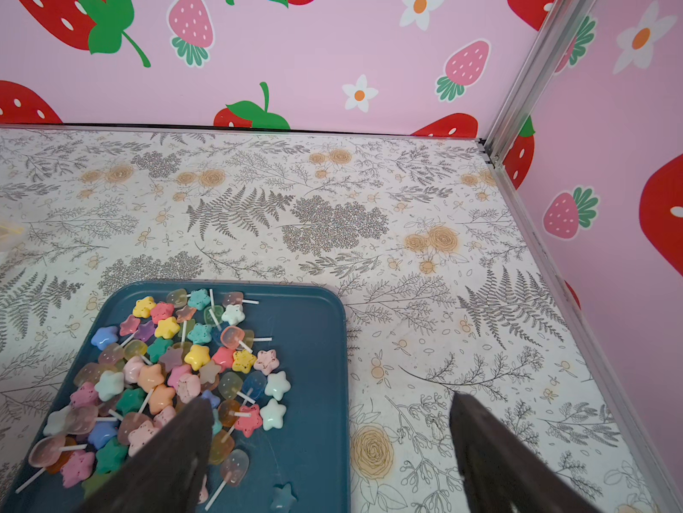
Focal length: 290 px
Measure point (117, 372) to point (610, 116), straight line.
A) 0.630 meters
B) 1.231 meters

A) 0.630 meters

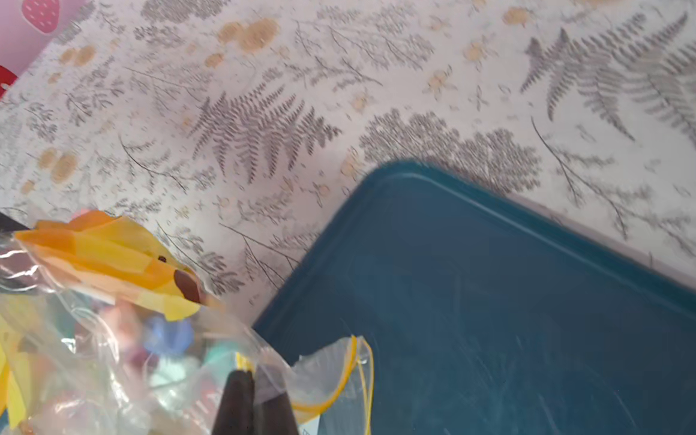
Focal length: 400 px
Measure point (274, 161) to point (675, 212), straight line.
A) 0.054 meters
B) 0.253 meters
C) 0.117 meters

B) 0.253 meters

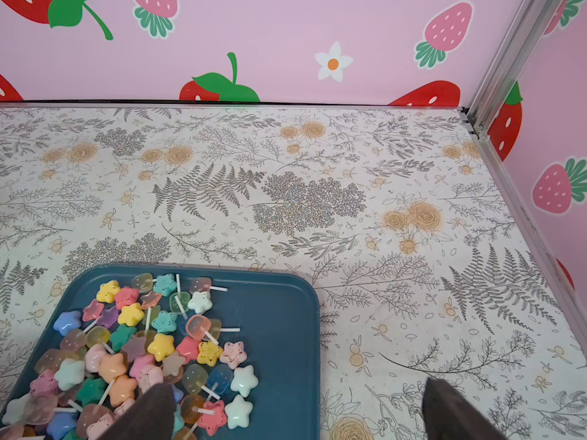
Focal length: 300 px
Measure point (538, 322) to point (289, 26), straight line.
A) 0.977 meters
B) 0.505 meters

B) 0.505 meters

